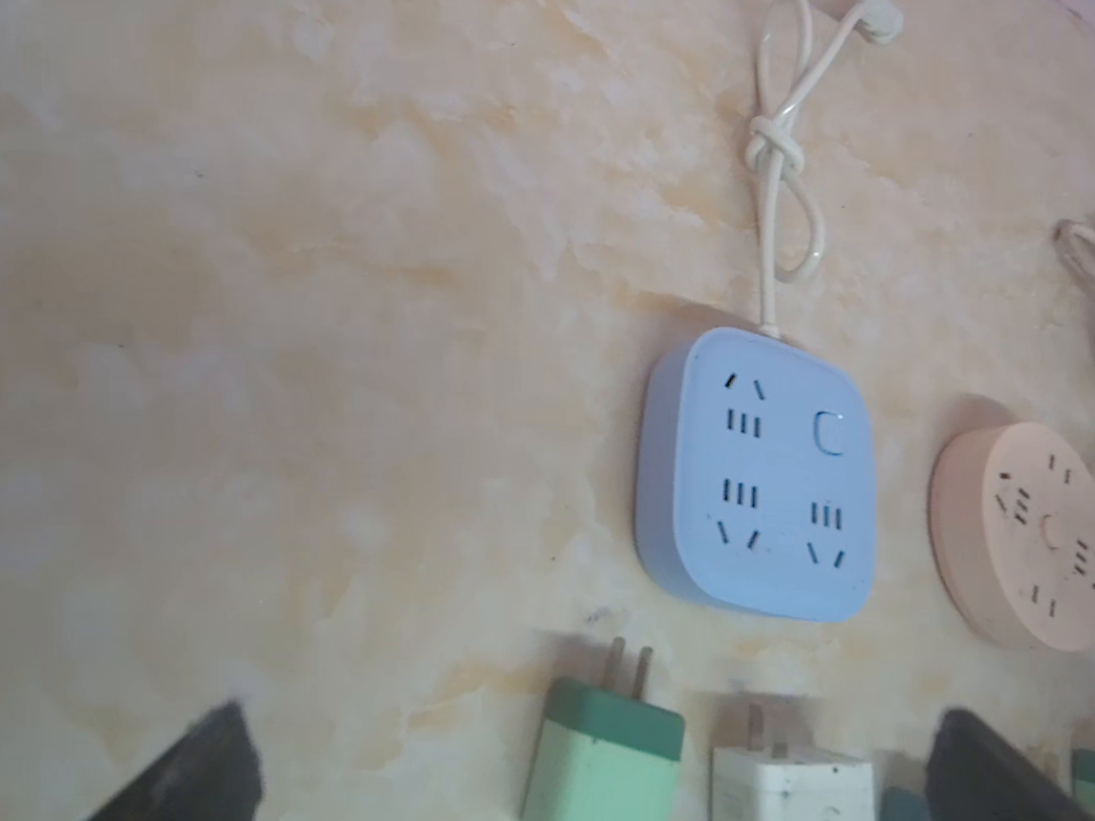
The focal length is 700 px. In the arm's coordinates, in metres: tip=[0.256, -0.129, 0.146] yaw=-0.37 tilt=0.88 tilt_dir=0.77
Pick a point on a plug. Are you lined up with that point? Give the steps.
Plug: at (607, 753)
Where the gripper would land if lowered straight down: (366, 668)
Gap right in the picture ≈ 0.069 m
Gap up in the picture ≈ -0.024 m
Picture right, in the arm's axes = (cos(yaw), sin(yaw)) = (cos(-0.37), sin(-0.37)) = (0.932, -0.362)
Picture up, in the arm's axes = (-sin(yaw), cos(yaw)) = (0.362, 0.932)
Move = gap right × picture right + gap up × picture up = 0.069 × (0.932, -0.362) + (-0.024) × (0.362, 0.932) = (0.056, -0.047) m
New position = tip + move = (0.256, -0.129) + (0.056, -0.047) = (0.312, -0.176) m
Length of the move = √(0.056² + (-0.047)²) = 0.073 m
Lined up (within 0.02 m)? 0.073 ≥ 0.02, so no
